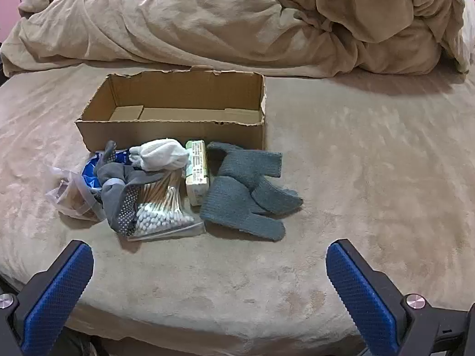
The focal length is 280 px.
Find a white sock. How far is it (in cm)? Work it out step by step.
Position in the image: (159, 154)
Endpoints: (158, 140), (159, 171)
Span in the image = sqrt((159 - 158)**2 + (171 - 140)**2) = 31 px
Real span ~ 3.3 cm
Depth = focal length * real span / span in the image = 280 * 3.3 / 31 = 29.8 cm
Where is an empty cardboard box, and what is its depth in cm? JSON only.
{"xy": [168, 129], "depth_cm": 33.9}
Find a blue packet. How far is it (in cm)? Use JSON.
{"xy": [90, 175], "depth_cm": 35.1}
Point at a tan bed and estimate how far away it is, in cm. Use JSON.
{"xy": [373, 207], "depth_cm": 30.5}
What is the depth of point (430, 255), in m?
0.25
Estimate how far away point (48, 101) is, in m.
0.54
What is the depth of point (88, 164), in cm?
36.4
